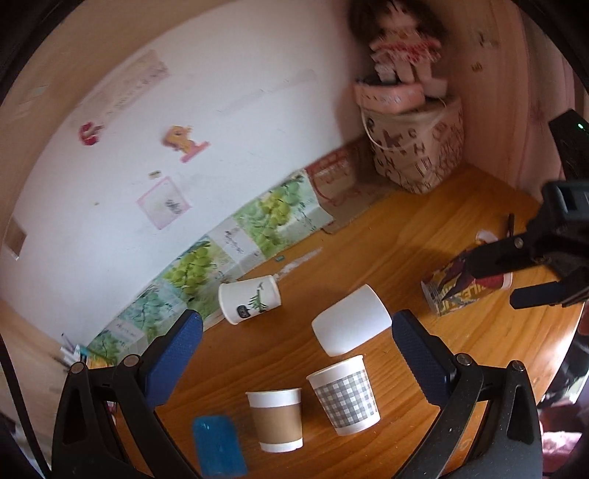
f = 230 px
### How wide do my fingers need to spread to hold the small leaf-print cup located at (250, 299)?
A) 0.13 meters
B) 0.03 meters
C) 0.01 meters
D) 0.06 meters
D

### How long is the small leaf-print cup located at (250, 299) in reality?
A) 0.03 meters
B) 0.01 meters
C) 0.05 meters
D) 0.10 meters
D

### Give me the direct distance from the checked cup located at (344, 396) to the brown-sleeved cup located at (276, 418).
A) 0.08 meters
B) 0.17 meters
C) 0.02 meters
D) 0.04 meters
A

